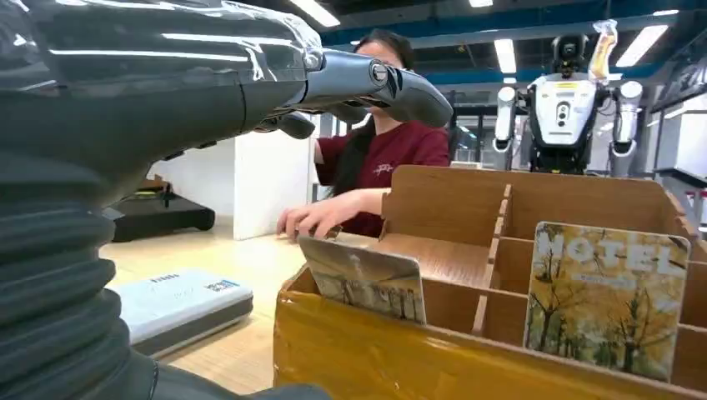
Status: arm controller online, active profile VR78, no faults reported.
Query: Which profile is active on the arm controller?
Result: The active profile is VR78.
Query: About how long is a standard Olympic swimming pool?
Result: A standard Olympic swimming pool is 50 metres long.
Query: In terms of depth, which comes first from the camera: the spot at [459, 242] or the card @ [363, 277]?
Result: The closer one is the card @ [363, 277].
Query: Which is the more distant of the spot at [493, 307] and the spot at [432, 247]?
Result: The farther one is the spot at [432, 247].
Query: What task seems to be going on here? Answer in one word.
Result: Sorting
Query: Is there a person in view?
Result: Yes, there is a person in view.
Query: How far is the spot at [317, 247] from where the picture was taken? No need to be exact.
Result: The camera is 0.15m from the spot at [317, 247].
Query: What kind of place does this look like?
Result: It looks like an indoor lab or workshop with bright ceiling lights.
